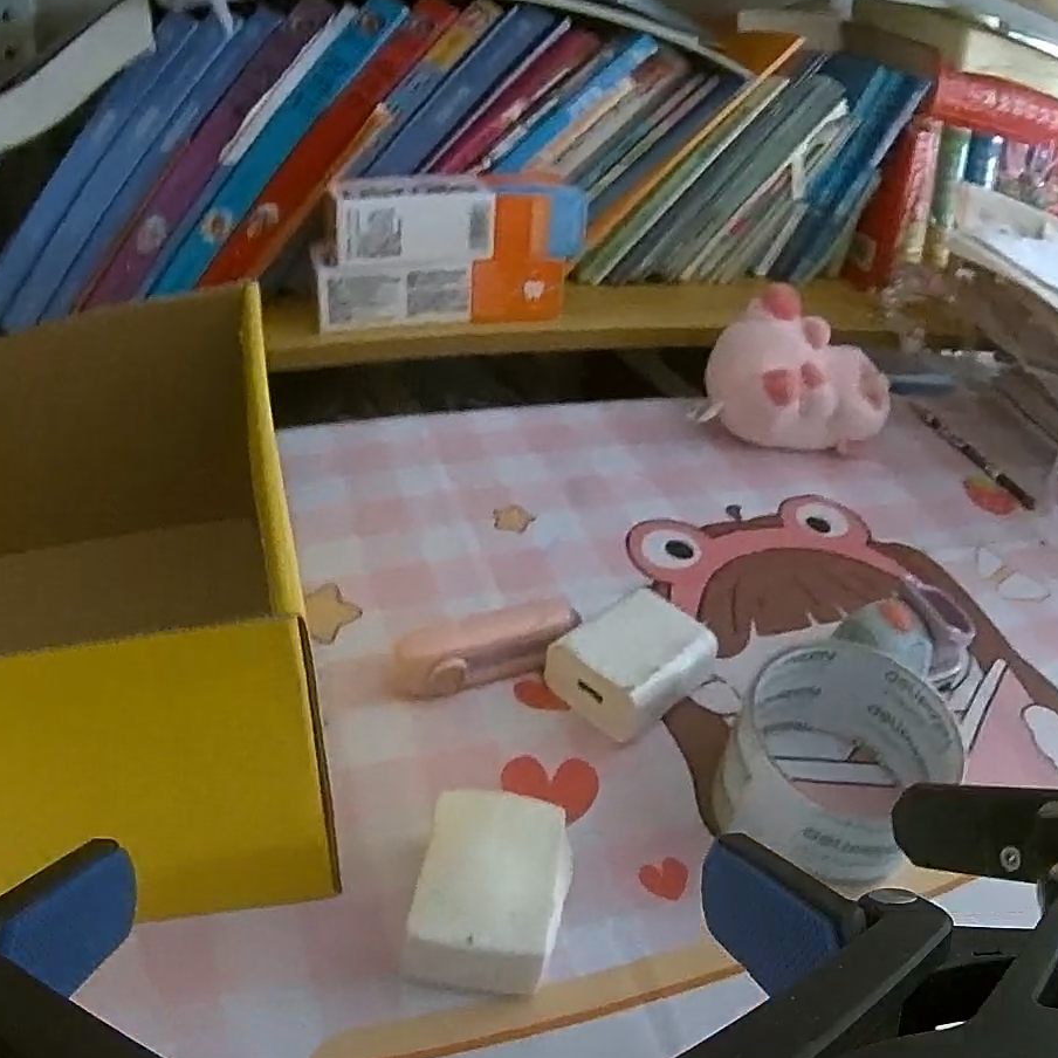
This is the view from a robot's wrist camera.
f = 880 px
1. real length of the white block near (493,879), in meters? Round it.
0.06m
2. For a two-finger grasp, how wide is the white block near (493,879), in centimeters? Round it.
4cm
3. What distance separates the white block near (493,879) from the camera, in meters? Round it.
0.23m
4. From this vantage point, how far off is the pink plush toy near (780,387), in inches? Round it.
16in
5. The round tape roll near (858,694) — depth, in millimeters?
296mm
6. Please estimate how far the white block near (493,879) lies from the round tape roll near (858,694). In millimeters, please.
162mm
